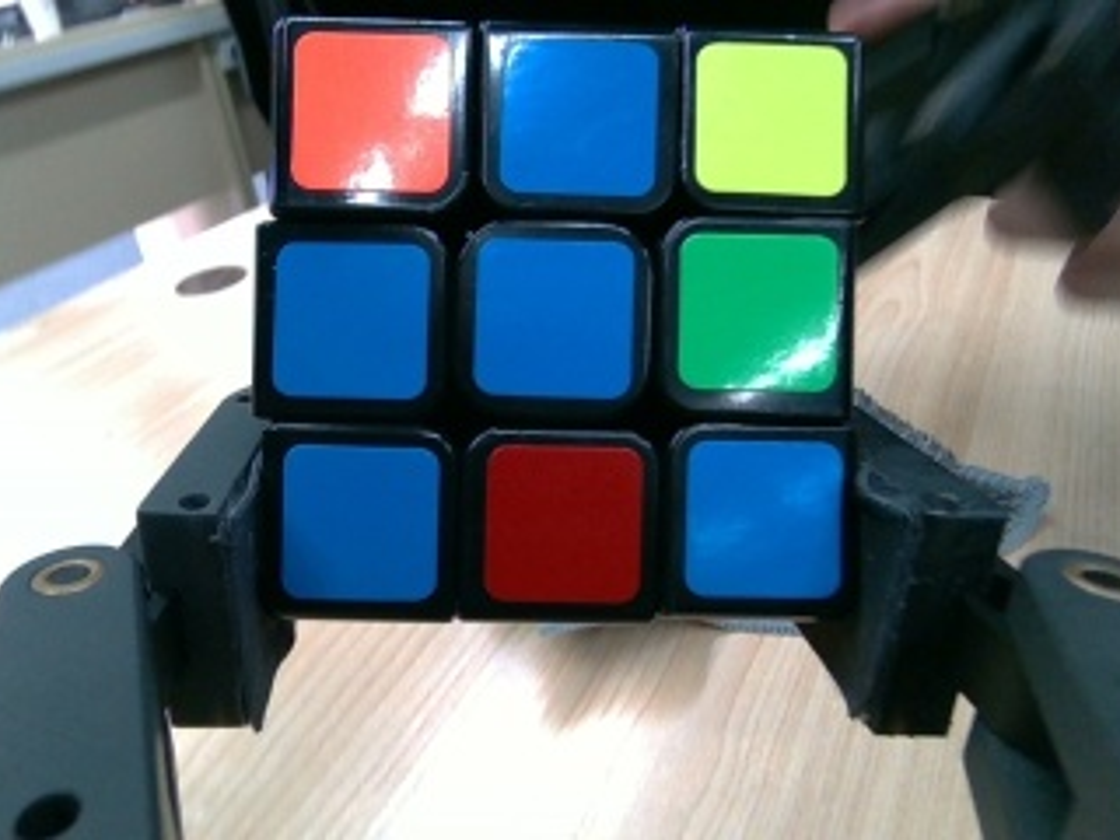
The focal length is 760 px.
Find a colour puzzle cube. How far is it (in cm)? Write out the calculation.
Pixel: (558, 239)
Edges: (258, 316), (849, 327)
Size in pixels = √((849 - 258)² + (327 - 316)²) = 591 px
True size ≈ 6.1 cm
Distance = focal length · true size / size in pixels = 760 · 6.1 / 591 = 7.8 cm
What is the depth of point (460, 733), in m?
0.205
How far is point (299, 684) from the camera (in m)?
0.225
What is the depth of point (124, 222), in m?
1.700
